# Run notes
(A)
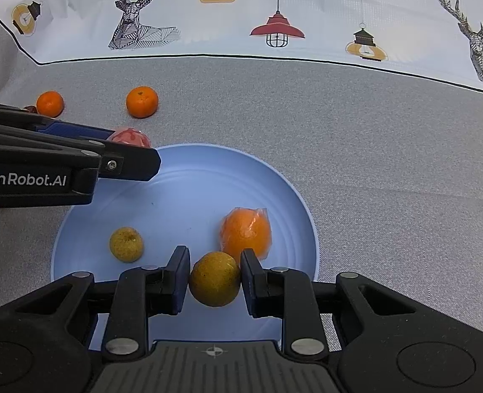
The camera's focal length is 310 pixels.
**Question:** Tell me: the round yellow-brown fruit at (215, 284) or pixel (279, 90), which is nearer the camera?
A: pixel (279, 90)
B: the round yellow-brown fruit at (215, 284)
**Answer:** B: the round yellow-brown fruit at (215, 284)

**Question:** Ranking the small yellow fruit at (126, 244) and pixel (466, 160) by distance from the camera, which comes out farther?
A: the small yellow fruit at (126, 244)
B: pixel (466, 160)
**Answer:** B: pixel (466, 160)

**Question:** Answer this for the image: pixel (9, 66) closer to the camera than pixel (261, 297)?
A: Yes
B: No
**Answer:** B: No

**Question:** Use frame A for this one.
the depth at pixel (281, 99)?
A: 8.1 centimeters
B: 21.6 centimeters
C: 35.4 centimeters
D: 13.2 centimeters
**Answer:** C: 35.4 centimeters

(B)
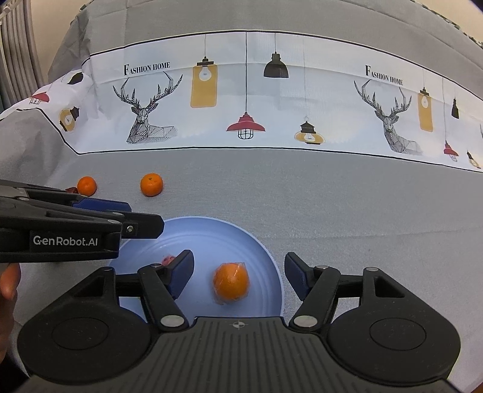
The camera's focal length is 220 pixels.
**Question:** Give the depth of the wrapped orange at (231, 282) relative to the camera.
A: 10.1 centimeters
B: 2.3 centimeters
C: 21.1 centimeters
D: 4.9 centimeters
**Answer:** C: 21.1 centimeters

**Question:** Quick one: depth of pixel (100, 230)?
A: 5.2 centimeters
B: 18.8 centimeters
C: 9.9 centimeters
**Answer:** C: 9.9 centimeters

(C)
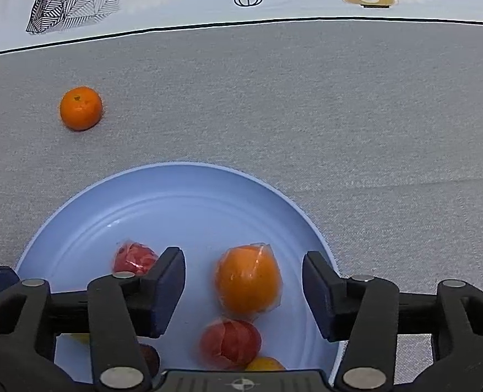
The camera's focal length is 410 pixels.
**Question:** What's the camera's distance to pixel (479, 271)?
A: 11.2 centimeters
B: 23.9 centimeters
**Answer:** B: 23.9 centimeters

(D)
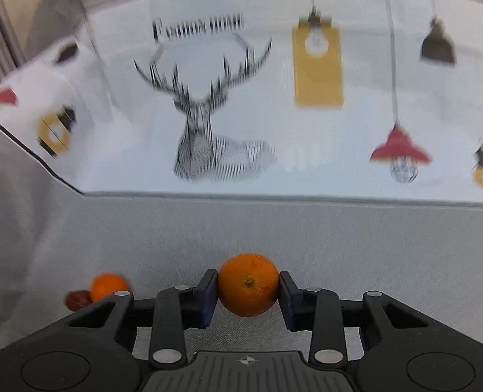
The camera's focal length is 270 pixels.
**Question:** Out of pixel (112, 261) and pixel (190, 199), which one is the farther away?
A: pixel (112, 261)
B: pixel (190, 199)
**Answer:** B: pixel (190, 199)

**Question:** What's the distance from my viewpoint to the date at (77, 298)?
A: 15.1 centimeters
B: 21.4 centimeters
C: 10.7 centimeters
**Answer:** B: 21.4 centimeters

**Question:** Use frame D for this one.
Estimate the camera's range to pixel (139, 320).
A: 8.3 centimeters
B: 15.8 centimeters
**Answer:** A: 8.3 centimeters

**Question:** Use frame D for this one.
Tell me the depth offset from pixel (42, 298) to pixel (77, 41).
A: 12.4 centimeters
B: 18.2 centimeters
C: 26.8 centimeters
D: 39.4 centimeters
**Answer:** A: 12.4 centimeters

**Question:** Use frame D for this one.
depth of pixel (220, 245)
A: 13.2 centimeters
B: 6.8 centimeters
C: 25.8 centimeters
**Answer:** C: 25.8 centimeters

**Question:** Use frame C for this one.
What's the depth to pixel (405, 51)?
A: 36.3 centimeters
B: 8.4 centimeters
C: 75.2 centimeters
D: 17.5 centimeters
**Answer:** A: 36.3 centimeters

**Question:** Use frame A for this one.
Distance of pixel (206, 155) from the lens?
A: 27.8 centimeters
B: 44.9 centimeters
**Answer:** A: 27.8 centimeters

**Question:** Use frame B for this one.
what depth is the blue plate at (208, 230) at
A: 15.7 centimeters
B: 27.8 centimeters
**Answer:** B: 27.8 centimeters

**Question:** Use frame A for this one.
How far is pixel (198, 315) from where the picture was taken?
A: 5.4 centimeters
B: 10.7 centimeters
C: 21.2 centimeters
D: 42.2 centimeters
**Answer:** C: 21.2 centimeters

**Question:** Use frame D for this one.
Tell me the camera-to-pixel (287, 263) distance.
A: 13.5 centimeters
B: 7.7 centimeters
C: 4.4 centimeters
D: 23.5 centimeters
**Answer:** D: 23.5 centimeters

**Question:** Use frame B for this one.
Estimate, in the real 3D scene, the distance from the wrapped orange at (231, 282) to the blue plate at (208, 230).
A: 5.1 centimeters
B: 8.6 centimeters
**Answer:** B: 8.6 centimeters

